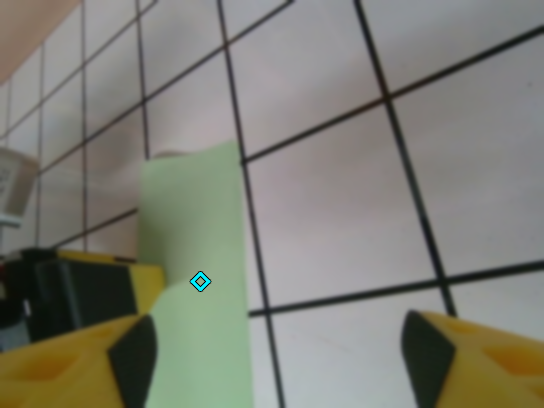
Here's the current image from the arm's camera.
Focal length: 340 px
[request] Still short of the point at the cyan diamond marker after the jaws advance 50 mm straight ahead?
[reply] yes
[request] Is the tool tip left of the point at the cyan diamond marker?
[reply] no
